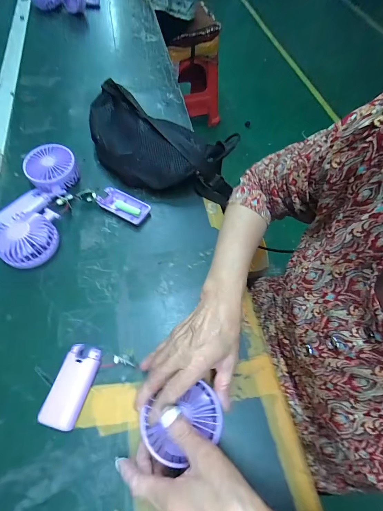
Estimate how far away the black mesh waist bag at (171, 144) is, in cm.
48.8
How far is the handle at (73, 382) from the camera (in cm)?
32.6
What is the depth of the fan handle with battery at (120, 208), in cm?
46.4
